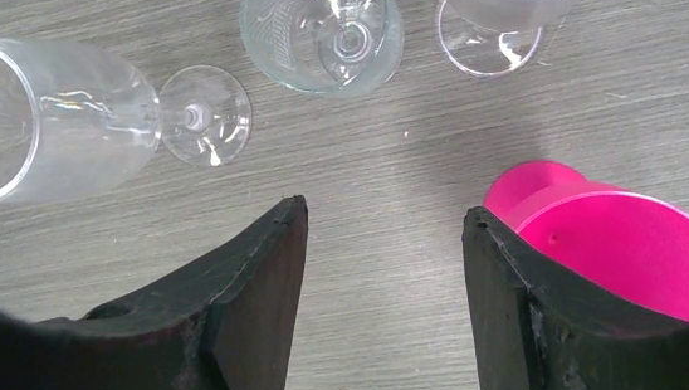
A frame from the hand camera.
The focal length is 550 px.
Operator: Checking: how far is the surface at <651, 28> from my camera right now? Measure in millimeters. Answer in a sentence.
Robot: The depth of the surface at <651, 28> is 304 mm.
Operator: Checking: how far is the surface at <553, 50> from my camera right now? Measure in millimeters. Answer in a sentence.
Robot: The depth of the surface at <553, 50> is 318 mm.
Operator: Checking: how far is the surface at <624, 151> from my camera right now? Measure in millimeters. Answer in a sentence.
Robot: The depth of the surface at <624, 151> is 319 mm.
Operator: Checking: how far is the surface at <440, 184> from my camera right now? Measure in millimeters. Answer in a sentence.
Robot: The depth of the surface at <440, 184> is 346 mm.
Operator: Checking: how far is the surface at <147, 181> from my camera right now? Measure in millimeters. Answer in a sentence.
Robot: The depth of the surface at <147, 181> is 390 mm.
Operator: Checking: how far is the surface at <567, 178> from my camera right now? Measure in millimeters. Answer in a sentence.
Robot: The depth of the surface at <567, 178> is 324 mm.
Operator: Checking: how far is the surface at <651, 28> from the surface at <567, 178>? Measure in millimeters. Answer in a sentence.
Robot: The straight-line distance between the surface at <651, 28> and the surface at <567, 178> is 103 mm.
